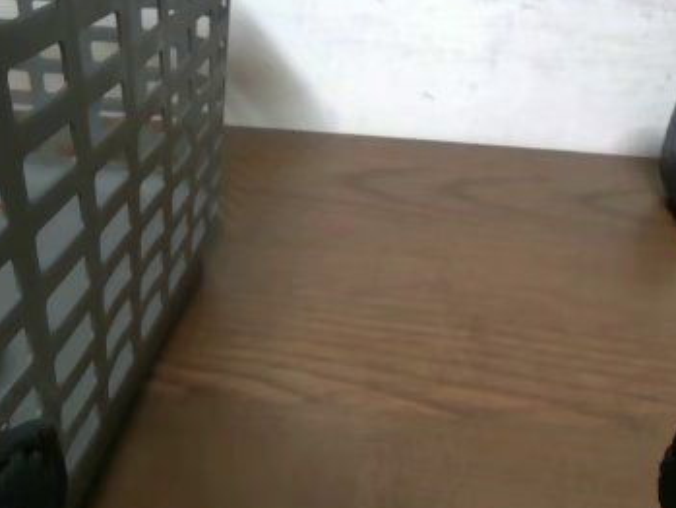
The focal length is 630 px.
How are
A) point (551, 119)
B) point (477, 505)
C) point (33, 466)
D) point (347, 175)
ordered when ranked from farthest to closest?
point (551, 119)
point (347, 175)
point (477, 505)
point (33, 466)

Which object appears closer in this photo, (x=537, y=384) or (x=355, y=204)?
(x=537, y=384)

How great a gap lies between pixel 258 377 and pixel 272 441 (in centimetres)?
4.4

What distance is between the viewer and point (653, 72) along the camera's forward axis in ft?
1.82

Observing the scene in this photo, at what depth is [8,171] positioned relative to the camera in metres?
0.15

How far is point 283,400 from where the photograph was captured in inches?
12.82

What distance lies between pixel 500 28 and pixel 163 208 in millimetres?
387

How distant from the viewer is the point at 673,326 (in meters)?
0.38

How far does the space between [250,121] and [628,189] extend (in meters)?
0.36

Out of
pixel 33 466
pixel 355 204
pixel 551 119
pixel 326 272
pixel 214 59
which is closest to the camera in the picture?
pixel 33 466

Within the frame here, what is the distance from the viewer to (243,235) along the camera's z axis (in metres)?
0.45

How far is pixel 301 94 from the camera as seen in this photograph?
1.964 feet

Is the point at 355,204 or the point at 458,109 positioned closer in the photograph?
the point at 355,204

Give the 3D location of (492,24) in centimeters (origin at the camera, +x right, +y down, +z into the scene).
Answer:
(13.7, -20.3, 54.6)

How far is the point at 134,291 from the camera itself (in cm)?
27.0

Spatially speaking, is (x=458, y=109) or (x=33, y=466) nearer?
(x=33, y=466)

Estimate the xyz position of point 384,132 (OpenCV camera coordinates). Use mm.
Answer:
(46, -118, 611)

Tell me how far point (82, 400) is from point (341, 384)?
138 mm

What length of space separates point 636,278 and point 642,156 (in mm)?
222

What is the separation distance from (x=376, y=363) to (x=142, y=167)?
0.17 m

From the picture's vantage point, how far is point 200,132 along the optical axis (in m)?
0.33

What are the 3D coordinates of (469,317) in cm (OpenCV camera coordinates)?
(8.1, 3.9, 38.6)

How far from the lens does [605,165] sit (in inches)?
22.65
